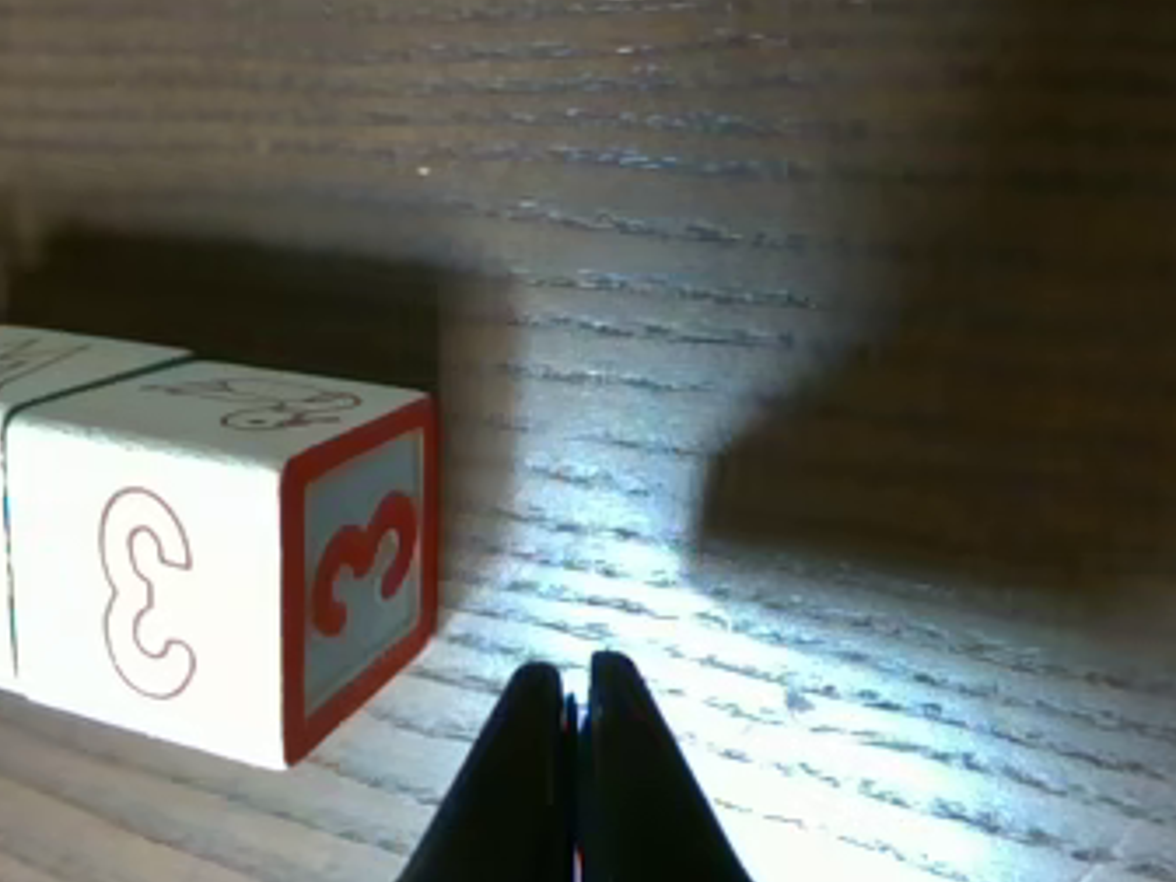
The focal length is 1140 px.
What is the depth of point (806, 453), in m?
0.11
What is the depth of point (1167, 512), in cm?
9.7
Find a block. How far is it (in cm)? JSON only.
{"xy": [225, 502], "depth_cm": 9.3}
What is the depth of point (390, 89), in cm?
11.6
